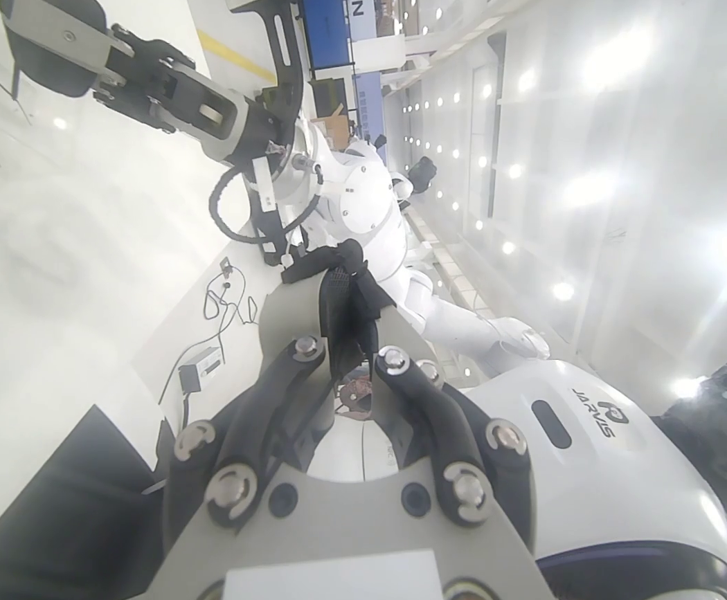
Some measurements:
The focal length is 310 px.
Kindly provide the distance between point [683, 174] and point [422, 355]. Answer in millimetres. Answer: 4884 mm
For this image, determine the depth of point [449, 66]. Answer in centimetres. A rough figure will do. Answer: 619 cm
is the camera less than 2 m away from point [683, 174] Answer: no
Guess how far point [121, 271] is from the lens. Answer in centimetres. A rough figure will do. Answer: 32 cm
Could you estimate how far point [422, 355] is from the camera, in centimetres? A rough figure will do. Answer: 10 cm
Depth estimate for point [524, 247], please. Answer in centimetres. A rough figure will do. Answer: 555 cm
